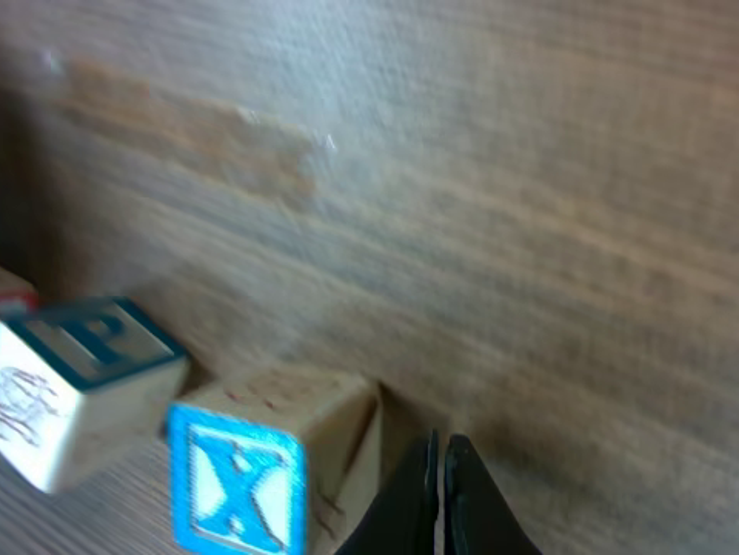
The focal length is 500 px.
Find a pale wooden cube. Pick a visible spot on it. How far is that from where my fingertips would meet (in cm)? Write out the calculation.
Where the fingertips would meet: pixel (439, 459), depth ≈ 9.5 cm
Pale wooden cube: pixel (80, 369), depth ≈ 10.7 cm
Forward = object depth − fingertip depth = 10.7 − 9.5 = 1.2 cm
Right of the fingertips ≈ -7.7 cm
Down from the fingertips ≈ -1.5 cm
Distance = √(forward² + right² + down²) = √(1.2² + (-7.7)² + (-1.5)²) = 7.9 cm
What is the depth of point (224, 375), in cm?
12.5
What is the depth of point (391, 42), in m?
0.100
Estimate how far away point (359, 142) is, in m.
0.105
